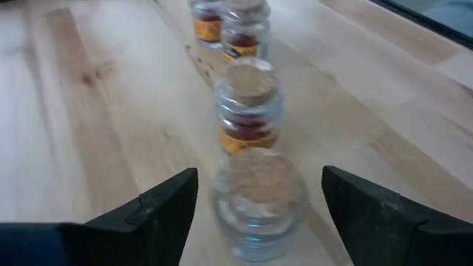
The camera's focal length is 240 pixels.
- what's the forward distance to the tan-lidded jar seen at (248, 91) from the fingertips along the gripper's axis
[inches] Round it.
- 1 inch
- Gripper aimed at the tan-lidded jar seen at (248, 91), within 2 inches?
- yes
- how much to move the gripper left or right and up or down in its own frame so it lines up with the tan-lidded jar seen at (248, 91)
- left: 0.2 inches, then up: 1.4 inches
